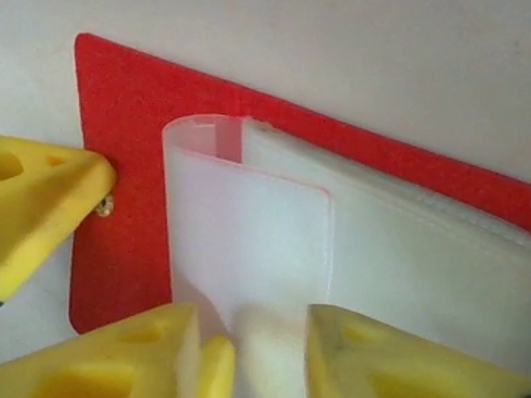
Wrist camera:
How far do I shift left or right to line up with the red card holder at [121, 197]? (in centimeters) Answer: left: 4.1
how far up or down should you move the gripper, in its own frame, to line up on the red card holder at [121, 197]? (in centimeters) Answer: down: 3.3
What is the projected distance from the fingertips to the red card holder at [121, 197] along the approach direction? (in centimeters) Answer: 8.6
